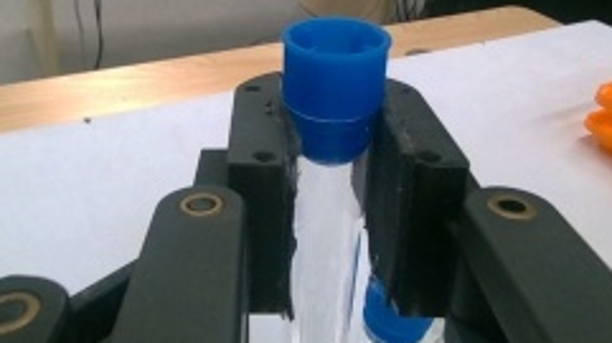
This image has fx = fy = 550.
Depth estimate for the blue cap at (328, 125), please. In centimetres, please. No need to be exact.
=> 9 cm.
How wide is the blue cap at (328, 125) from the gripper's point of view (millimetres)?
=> Around 17 mm, I'd say.
